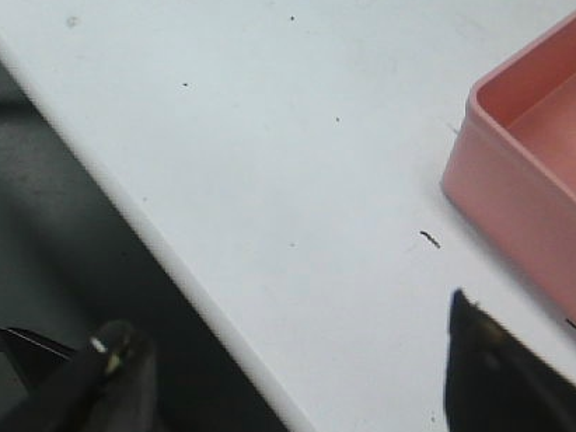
<question>what depth is the point at (x=42, y=298) at</question>
<answer>111.7 centimeters.</answer>
<question>Depth of the point at (x=184, y=48) from the viewer?</question>
<answer>47.7 centimeters.</answer>
<question>Which is farther out, the point at (x=4, y=154) or the point at (x=369, y=157)?</question>
<answer>The point at (x=4, y=154).</answer>
<question>In this picture, how far from the camera is the point at (x=72, y=48)?</question>
<answer>46.9 centimeters.</answer>
<question>How far does the camera sit from the point at (x=9, y=157)?</question>
<answer>120.7 centimeters.</answer>
